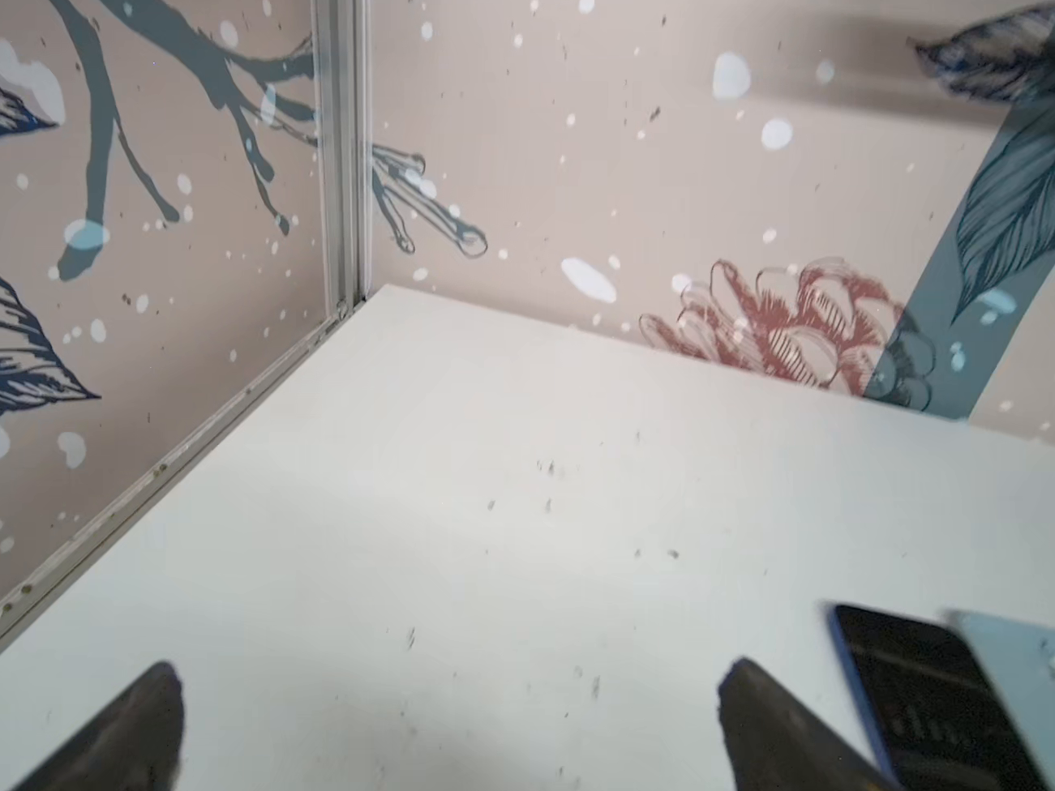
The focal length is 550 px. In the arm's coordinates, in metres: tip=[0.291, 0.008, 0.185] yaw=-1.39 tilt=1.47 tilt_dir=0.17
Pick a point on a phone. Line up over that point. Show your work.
Phone: at (946, 742)
Going straight down, the gripper lands: below the image
Error right in the image ~ 0.262 m
Error up in the image ~ 0.079 m
Image right, in the arm's axes = (cos(yaw), sin(yaw)) = (cos(-1.39), sin(-1.39)) = (0.180, -0.984)
Image up, in the arm's axes = (-sin(yaw), cos(yaw)) = (0.984, 0.180)
Move = error right * image right + error up * image up = 0.262 * (0.180, -0.984) + 0.079 * (0.984, 0.180) = (0.125, -0.244) m
New position = tip + move = (0.291, 0.008) + (0.125, -0.244) = (0.416, -0.236) m
Distance to move = sqrt(0.125**2 + (-0.244)**2) = 0.274 m
Lined up before the move (within 0.02 m)? 0.274 >= 0.02, so no
